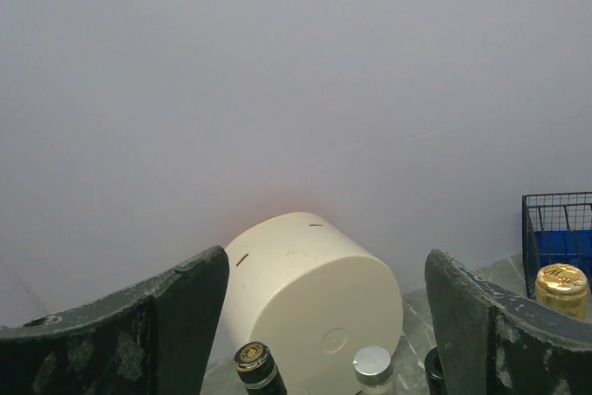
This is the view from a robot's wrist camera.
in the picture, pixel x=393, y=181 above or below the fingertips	above
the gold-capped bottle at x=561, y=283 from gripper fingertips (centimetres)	16.3
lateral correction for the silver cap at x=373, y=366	right
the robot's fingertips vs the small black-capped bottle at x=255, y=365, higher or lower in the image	higher
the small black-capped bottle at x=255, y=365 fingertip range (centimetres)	17.9
